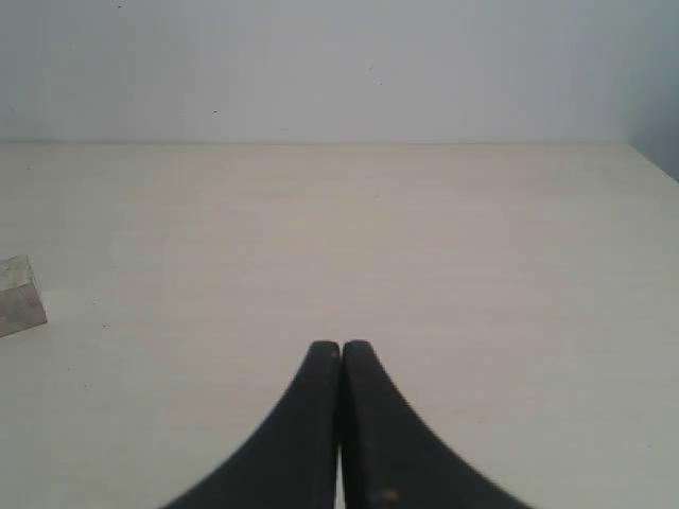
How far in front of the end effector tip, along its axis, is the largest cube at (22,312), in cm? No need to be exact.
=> ~24 centimeters.
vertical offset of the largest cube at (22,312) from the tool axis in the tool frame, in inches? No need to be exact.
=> Down 5 inches.
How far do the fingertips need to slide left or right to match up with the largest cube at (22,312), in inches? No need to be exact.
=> Left 9 inches.
